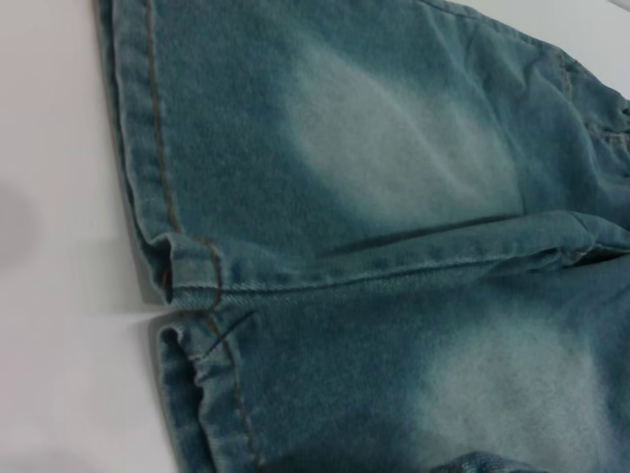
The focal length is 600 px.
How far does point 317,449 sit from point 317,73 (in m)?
0.17

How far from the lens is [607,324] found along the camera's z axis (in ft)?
1.17

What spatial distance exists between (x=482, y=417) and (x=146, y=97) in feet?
0.63

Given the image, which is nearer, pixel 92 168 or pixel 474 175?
pixel 92 168

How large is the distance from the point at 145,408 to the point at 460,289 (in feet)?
0.53

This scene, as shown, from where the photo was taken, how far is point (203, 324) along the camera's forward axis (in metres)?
0.19

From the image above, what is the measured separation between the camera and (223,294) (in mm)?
186

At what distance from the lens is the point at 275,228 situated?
0.23 meters

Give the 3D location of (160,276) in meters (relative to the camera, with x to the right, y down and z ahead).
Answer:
(-0.046, 0.012, 0.188)

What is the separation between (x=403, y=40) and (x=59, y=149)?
0.707ft

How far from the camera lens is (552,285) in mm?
316

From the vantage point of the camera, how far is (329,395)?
21.4 centimetres

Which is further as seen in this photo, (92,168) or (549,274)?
(549,274)

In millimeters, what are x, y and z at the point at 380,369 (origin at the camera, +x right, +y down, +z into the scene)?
(28, 51, 235)

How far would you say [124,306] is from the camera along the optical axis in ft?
0.62

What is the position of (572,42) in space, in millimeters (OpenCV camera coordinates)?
(234, -174, 538)

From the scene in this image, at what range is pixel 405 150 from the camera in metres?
0.30

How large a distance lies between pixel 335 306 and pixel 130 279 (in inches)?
3.09

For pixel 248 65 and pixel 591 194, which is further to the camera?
pixel 591 194

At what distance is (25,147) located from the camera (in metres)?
0.19

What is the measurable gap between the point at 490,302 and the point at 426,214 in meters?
0.05
